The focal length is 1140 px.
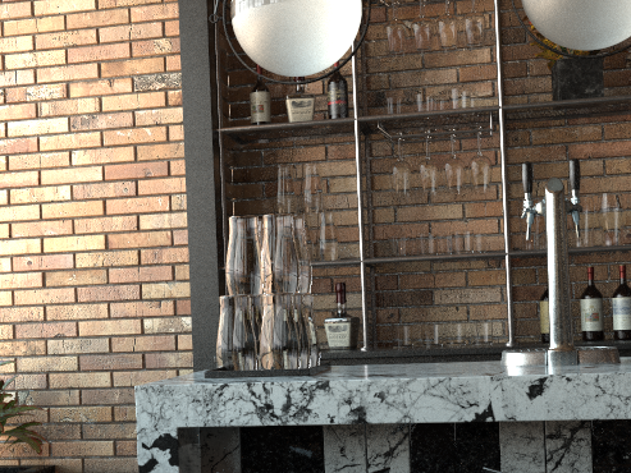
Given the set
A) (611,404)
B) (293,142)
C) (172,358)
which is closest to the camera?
(611,404)

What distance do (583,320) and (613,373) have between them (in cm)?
216

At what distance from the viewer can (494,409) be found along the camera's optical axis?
2.52m

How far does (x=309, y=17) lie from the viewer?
9.34ft

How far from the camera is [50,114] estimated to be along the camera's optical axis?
15.7 ft

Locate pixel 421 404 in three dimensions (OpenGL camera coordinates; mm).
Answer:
(237, -377, -2549)

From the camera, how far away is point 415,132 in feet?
16.2

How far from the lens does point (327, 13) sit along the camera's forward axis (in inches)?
113

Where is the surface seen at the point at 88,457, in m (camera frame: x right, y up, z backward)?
(-0.95, -0.93, -4.68)

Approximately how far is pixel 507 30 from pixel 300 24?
7.39ft

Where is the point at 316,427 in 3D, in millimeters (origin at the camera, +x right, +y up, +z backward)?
(3, -472, -2786)

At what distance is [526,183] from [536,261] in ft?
6.12

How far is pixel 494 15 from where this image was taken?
457 cm

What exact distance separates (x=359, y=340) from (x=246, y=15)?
230cm

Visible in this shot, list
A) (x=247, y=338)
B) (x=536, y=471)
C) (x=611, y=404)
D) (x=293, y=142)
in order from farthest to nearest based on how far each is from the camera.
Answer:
(x=293, y=142)
(x=247, y=338)
(x=536, y=471)
(x=611, y=404)

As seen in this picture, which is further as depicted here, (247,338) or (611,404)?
(247,338)

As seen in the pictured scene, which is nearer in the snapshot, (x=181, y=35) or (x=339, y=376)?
(x=339, y=376)

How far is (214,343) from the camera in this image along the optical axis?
460cm

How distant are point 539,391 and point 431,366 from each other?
0.58 meters

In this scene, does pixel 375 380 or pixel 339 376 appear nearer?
pixel 375 380

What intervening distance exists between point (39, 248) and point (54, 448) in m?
0.85

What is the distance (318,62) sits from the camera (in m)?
2.94

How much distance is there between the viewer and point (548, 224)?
2.88 meters
